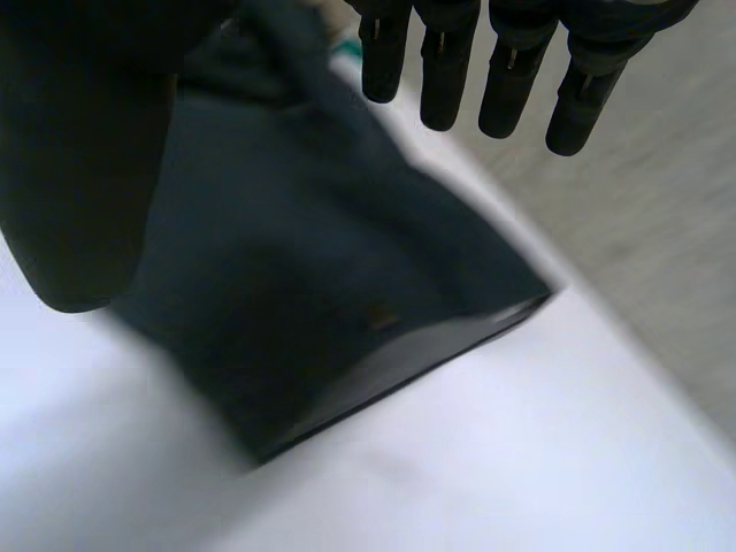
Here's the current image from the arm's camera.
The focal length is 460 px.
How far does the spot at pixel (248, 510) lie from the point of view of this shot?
about 20.9cm
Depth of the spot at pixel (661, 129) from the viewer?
about 56.6cm
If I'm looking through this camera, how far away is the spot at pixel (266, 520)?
about 21.0cm
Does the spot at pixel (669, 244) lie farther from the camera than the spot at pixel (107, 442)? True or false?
true
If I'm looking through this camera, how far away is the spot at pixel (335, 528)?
about 22.3cm
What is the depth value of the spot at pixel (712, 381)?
about 57.8cm
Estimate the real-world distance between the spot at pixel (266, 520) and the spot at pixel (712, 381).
about 61.8cm
